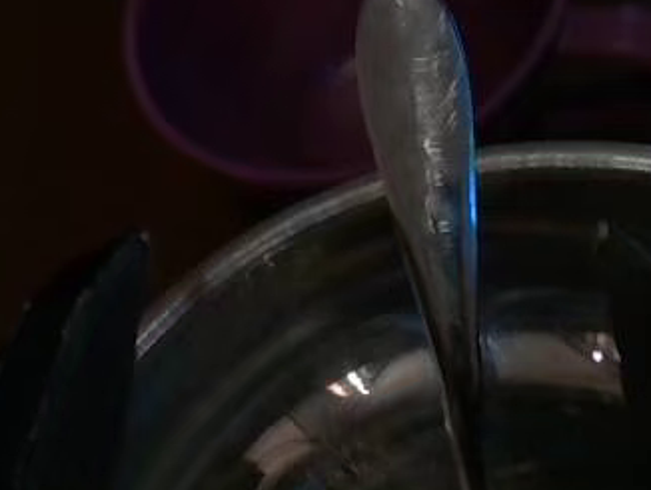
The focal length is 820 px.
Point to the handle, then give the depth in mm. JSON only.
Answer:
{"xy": [424, 133], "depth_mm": 119}

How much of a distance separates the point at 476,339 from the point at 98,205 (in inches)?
5.29

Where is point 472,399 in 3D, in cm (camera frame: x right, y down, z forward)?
(2.2, 2.2, 12.5)

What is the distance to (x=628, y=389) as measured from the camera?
3.96 inches

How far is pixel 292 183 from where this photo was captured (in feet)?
0.514

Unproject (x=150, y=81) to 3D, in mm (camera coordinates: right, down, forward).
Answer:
(-38, -35, 174)

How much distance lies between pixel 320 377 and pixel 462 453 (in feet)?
0.115

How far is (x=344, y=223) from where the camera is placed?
14.2 cm

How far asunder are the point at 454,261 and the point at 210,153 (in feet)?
0.222

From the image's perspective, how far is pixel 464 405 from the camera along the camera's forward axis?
12.5cm

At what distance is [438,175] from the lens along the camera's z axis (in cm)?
11.9

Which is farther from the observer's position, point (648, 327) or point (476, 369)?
point (476, 369)

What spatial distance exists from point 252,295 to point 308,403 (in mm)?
25

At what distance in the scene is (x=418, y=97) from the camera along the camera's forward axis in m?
0.119

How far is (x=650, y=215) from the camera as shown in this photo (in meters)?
0.129

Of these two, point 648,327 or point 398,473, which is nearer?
point 648,327

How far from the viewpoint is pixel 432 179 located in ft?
0.392
